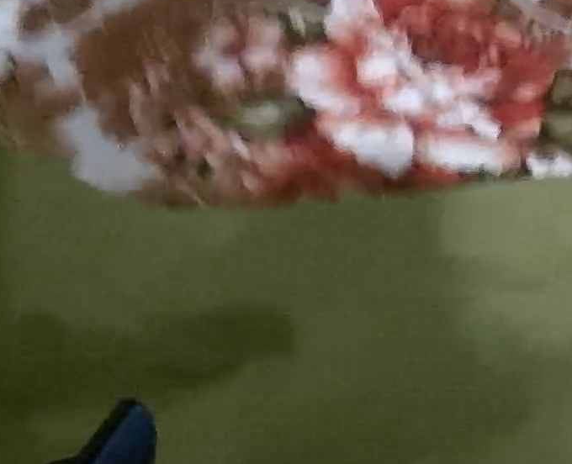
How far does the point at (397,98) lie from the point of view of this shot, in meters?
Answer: 0.338 m or so.
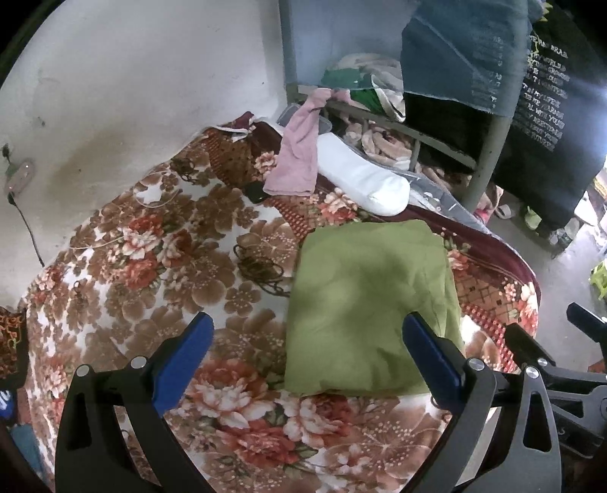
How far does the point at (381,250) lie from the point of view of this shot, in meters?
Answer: 0.434 m or so.
